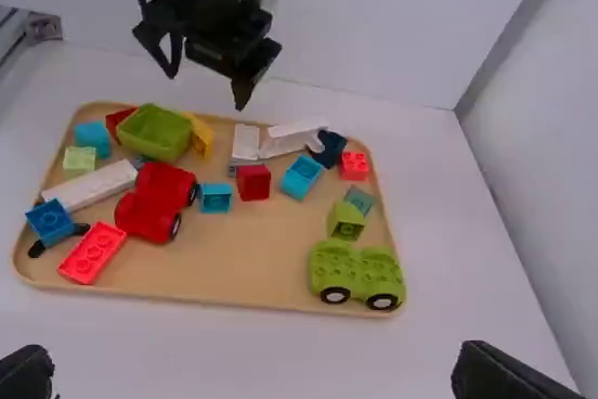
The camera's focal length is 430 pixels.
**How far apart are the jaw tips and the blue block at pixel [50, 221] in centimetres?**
35.1 centimeters

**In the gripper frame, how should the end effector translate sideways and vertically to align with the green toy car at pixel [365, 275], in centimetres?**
10.9 centimeters to the right and 16.6 centimeters down

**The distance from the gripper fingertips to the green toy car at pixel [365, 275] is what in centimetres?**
34.1 centimeters

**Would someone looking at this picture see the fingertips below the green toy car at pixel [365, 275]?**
yes

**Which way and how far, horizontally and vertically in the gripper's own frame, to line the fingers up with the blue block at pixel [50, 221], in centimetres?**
18.9 centimeters to the left and 10.7 centimeters down

